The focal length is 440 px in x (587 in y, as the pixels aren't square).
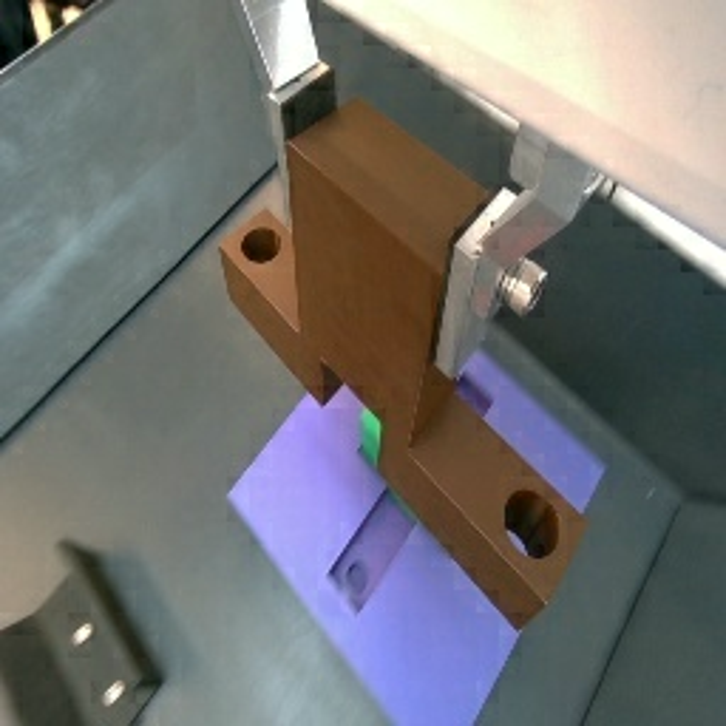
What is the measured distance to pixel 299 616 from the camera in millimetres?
396

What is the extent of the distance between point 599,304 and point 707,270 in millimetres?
84

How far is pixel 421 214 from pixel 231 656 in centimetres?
37.1

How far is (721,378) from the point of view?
13.70 inches

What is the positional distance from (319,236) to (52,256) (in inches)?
17.95

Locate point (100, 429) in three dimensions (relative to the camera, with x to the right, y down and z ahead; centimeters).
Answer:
(-27.0, 5.4, 46.6)

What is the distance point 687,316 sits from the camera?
0.349m

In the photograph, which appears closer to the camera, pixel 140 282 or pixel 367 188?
pixel 367 188

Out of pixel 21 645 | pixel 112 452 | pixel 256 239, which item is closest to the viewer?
pixel 256 239

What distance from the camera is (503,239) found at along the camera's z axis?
10.1 centimetres

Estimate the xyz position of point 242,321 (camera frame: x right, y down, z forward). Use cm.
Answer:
(-12.8, -3.5, 50.4)

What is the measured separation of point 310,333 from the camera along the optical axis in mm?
183

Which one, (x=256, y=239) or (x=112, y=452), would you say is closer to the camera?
(x=256, y=239)

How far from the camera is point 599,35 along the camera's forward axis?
61mm

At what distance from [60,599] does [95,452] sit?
109 millimetres

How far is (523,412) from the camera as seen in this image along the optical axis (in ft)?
1.301

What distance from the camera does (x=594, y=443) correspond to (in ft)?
1.447

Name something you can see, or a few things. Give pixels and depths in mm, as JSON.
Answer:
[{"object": "lavender board", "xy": [296, 483], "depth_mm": 382}, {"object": "green U-shaped block", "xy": [370, 435], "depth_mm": 348}]
